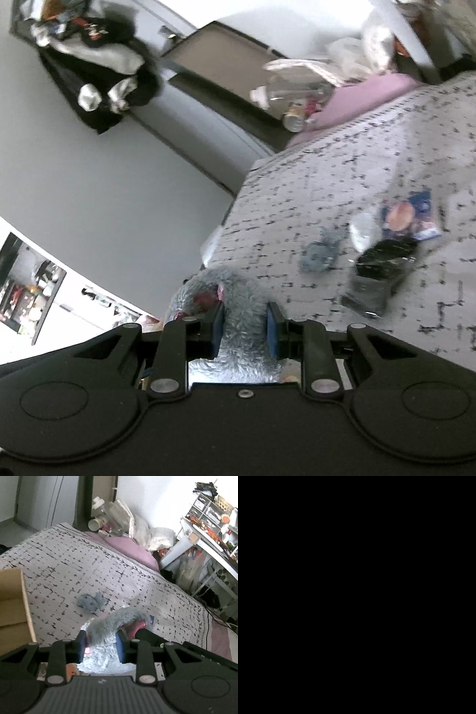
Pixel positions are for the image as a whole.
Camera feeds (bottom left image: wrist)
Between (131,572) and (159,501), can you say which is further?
(159,501)

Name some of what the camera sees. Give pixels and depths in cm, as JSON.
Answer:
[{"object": "bed", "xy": [65, 565], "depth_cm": 44.2}, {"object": "grey plush toy", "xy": [113, 622], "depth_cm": 15.1}]

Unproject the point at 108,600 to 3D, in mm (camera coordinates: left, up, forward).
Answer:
(29, -14, 428)

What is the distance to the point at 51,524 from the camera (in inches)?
45.62

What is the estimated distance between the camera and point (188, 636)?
459 millimetres

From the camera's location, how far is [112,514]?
71.1cm

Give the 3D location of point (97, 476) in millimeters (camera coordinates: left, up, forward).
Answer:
(87, 593, 611)

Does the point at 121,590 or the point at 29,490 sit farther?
the point at 29,490

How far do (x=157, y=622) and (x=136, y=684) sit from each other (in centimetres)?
39.7

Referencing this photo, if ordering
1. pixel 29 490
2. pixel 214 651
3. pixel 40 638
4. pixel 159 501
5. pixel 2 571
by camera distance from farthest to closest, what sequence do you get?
pixel 29 490 > pixel 159 501 > pixel 214 651 > pixel 40 638 > pixel 2 571

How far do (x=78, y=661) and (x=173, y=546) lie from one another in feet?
2.285

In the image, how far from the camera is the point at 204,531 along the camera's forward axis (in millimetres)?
650

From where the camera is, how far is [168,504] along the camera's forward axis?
833mm

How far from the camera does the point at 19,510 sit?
1.132 meters

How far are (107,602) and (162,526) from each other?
2.493ft

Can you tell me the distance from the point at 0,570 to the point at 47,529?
1.229 ft

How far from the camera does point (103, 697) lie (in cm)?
4.9

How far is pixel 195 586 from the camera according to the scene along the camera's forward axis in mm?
930
